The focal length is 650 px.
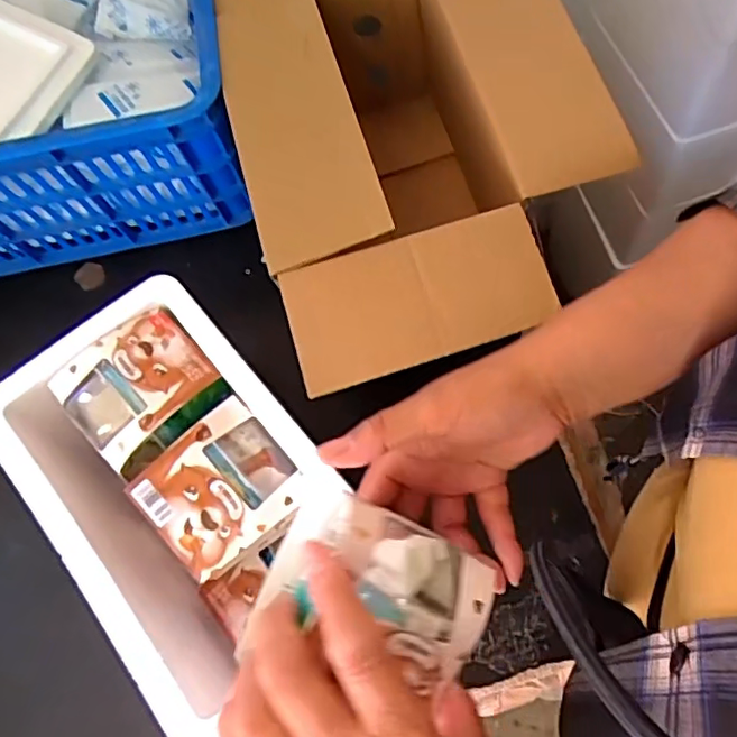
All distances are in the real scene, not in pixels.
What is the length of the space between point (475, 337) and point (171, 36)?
489 mm

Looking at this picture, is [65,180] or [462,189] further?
[462,189]

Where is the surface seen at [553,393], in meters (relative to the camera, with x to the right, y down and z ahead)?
(0.098, 0.012, 0.333)

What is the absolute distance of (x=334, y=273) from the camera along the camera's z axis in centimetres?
49.0

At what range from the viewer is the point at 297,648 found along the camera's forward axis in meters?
0.288

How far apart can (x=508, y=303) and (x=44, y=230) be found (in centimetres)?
49.5

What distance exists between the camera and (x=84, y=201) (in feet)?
2.171

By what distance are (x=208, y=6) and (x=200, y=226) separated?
8.68 inches

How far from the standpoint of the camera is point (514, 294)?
46.4cm

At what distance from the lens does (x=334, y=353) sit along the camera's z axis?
474mm

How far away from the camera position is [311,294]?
487 millimetres

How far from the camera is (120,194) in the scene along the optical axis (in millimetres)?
658

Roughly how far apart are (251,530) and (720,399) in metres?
0.304

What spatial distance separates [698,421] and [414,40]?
1.717 feet

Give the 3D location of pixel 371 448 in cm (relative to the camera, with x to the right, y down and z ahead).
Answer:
(0.3, 3.7, 31.9)

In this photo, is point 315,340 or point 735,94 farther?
point 735,94

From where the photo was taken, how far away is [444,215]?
714 millimetres

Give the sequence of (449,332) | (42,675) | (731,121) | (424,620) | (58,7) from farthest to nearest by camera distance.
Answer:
(731,121), (58,7), (42,675), (449,332), (424,620)

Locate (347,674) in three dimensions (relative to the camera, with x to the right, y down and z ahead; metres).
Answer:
(-0.007, 0.119, 0.267)

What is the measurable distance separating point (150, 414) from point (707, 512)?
13.96 inches

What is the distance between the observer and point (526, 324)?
1.492 ft

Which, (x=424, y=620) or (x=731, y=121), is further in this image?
(x=731, y=121)

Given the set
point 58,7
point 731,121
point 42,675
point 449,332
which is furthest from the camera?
point 731,121
